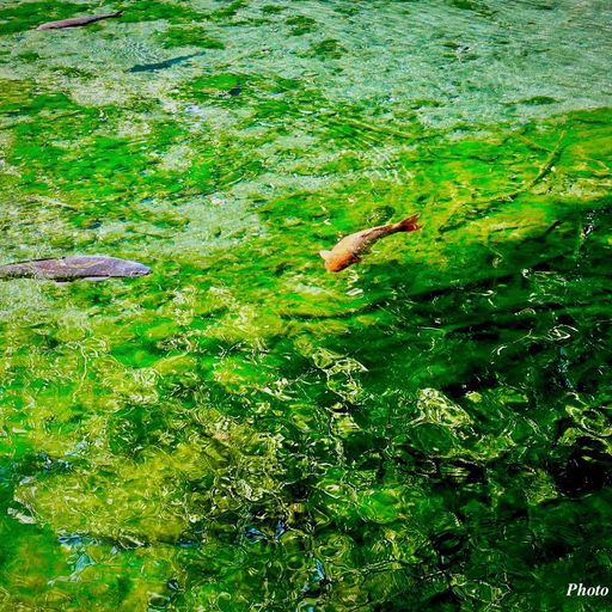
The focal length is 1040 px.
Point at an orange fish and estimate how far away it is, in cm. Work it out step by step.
Pixel: (362, 243)
Opposite edges: (325, 262), (417, 216)
Span in pixels = √((417 − 325)² + (262 − 216)²) = 103 px
Real span ≈ 43.0 cm
Depth = focal length × real span ÷ span in pixels = 1040 × 43.0 ÷ 103 = 434.2 cm
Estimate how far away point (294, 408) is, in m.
3.806
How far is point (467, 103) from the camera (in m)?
5.432
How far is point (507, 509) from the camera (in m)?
3.521
